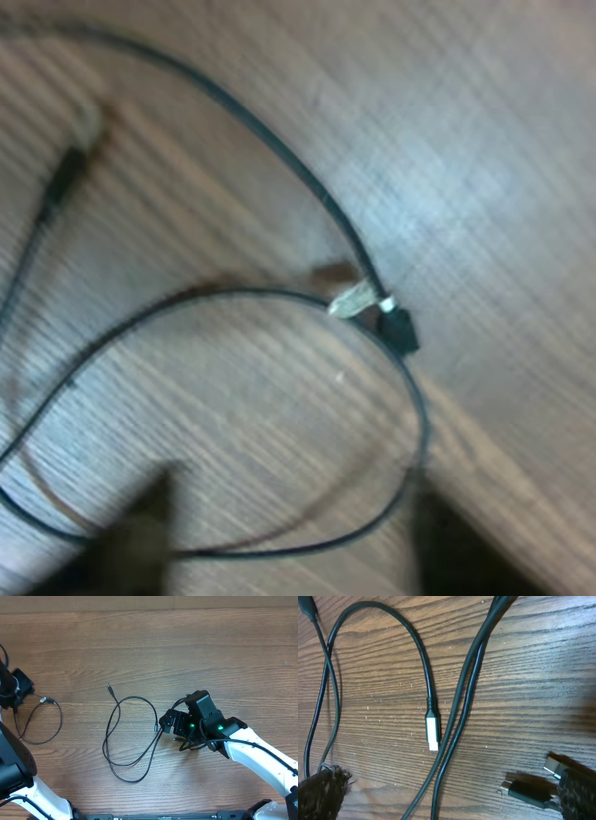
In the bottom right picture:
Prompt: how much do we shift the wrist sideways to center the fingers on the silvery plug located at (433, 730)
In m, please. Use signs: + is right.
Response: -0.018

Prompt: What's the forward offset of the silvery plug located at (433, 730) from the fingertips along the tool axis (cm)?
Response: 7.1

